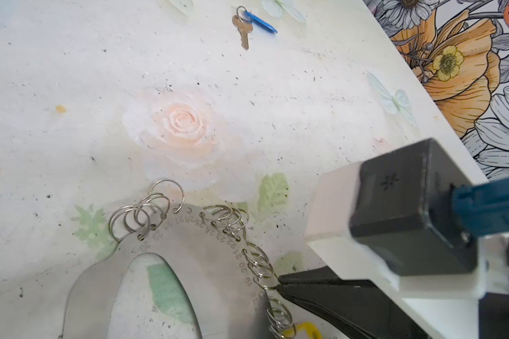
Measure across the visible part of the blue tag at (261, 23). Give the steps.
Real span ≈ 4.5 cm
Edges: (245, 13), (276, 32)
Span in the image = √((276 - 245)² + (32 - 13)²) = 36 px
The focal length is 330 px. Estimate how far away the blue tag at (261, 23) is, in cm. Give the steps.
Depth = focal length · real span / span in the image = 330 · 4.5 / 36 = 41.2 cm
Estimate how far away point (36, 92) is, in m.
0.211
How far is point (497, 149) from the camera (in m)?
0.636
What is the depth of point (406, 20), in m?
0.737
